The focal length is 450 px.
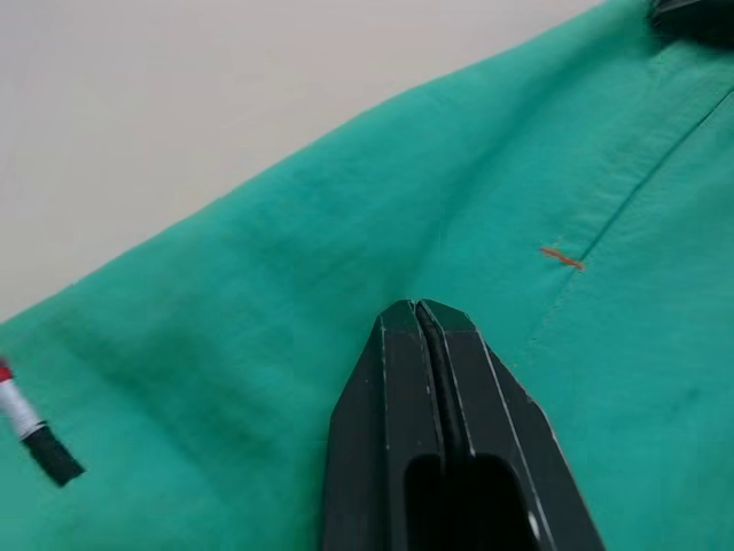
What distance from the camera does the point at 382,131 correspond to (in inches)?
4.08

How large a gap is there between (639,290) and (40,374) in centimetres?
12.1

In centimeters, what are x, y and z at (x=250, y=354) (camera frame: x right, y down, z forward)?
(-2.2, 1.5, 8.3)

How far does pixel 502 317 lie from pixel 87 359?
8.1cm

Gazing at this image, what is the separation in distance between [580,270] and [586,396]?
28 mm

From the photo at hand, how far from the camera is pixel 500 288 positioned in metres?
0.098

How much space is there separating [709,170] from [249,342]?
114mm

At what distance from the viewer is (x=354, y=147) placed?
0.101 meters

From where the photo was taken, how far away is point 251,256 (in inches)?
3.51

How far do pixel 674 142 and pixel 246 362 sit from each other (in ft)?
0.380

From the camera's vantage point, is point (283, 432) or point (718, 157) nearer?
point (283, 432)

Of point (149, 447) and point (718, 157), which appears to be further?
point (718, 157)

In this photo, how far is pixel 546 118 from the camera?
11.6 centimetres

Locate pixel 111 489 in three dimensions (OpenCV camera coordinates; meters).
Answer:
(-0.041, 0.035, 0.072)

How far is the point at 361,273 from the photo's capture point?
0.302ft

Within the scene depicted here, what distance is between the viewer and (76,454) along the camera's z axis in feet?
0.245

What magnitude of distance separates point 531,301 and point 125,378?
0.081 m

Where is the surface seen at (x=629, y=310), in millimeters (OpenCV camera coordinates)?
(57, 8, 97)

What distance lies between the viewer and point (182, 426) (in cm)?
7.9

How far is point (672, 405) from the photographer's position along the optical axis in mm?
88
